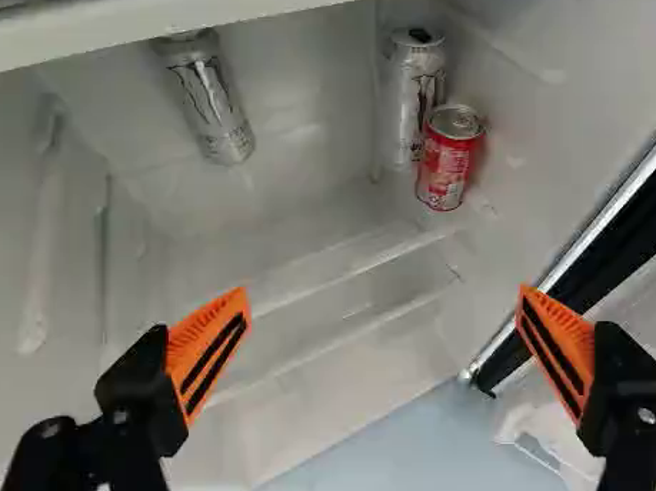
Query: How long is the red can at column 449, row 156 (cm)?
Result: 11.1 cm
Query: What gripper opening do I need for the red can at column 449, row 156 (cm)?
Result: 5.1 cm
Query: Next, the distance between the tall silver can at column 413, row 94 and the red can at column 449, row 156. (in cm)
Result: 7.1 cm
